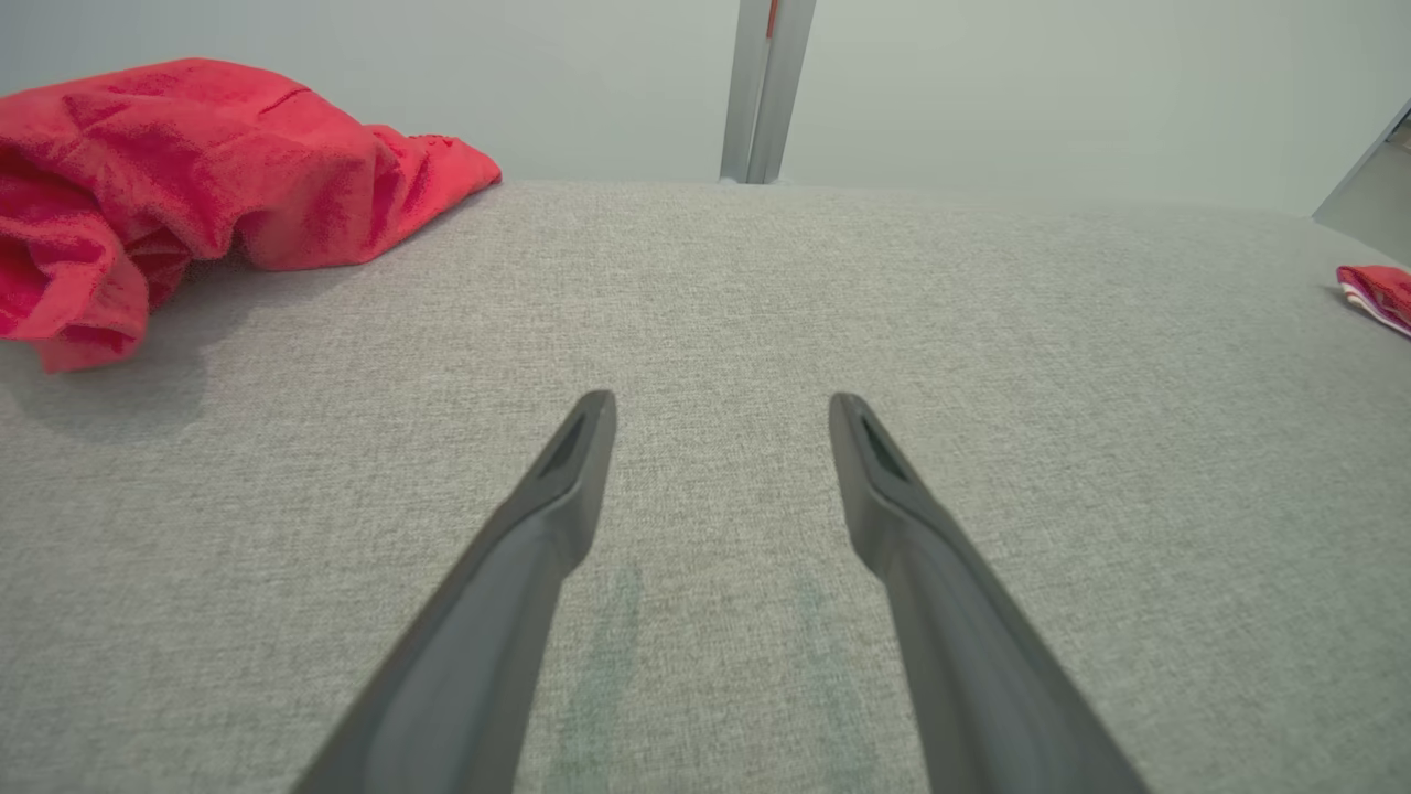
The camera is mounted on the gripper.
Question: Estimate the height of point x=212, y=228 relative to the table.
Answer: Approximately 1.3 inches.

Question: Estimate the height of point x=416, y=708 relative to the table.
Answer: Approximately 2.9 inches.

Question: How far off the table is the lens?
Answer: Approximately 5.4 inches.

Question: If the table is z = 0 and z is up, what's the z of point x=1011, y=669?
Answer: Approximately 3.2 inches.

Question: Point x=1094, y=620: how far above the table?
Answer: Approximately 0.0 inches.

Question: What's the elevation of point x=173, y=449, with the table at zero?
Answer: Approximately 0.0 inches.

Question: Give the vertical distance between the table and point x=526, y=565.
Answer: Approximately 2.8 inches.

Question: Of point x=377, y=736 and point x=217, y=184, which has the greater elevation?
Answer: Point x=377, y=736.

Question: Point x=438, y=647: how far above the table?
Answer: Approximately 2.9 inches.

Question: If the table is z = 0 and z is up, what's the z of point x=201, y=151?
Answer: Approximately 2.3 inches.

